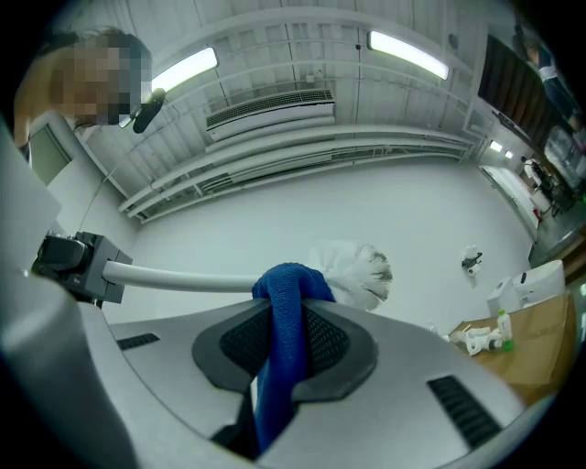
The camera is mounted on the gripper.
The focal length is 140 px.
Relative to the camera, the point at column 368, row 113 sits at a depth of 1.3 m.
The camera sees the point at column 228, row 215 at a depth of 1.4 m.
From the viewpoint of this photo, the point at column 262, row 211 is 1.4 m away.
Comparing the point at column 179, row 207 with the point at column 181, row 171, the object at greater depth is the point at column 179, row 207.
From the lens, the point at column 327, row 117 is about 1.2 m away.
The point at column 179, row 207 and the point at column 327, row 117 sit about 2.2 m from each other.
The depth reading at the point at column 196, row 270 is 1.1 m.
